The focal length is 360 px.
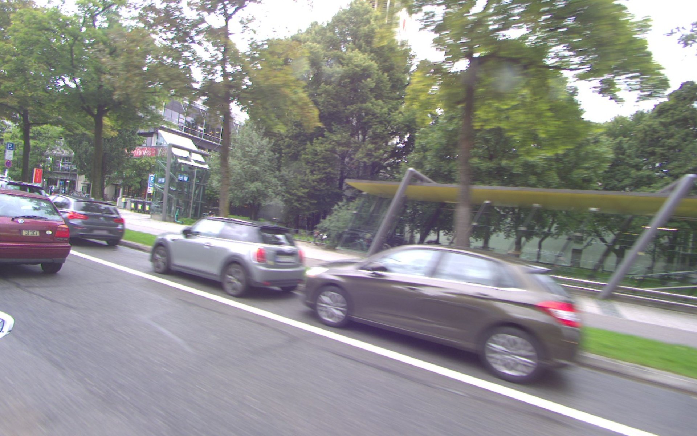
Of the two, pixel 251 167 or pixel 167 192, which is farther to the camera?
pixel 251 167

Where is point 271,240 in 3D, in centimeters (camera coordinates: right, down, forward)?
(-155, 25, 711)

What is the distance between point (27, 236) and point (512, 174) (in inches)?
780

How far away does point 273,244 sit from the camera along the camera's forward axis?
709 cm

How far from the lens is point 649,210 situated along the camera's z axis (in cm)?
1369

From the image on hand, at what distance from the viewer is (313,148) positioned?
28163mm

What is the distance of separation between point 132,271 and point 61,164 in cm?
7331

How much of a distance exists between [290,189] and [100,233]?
17533 millimetres

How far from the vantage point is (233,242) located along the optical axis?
6.98m

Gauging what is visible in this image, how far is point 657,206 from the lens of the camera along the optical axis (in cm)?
1263

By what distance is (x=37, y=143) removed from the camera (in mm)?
58925

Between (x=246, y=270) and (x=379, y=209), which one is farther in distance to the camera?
(x=379, y=209)

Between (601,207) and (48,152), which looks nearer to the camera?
(601,207)

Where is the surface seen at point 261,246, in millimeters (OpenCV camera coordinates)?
(-1693, 340, 6840)

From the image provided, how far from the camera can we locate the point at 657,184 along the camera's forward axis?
25089mm

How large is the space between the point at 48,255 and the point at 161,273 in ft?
8.23

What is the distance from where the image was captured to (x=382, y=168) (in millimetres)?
33997

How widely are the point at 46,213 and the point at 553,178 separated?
19.9 m

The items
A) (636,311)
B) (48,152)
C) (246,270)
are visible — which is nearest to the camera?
(246,270)

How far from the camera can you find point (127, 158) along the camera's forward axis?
55.7 metres

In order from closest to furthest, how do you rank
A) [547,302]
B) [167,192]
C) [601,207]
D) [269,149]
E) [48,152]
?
1. [547,302]
2. [601,207]
3. [167,192]
4. [269,149]
5. [48,152]

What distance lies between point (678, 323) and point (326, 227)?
15065mm

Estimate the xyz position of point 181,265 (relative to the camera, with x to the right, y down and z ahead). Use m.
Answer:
(-3.61, 0.78, 7.66)
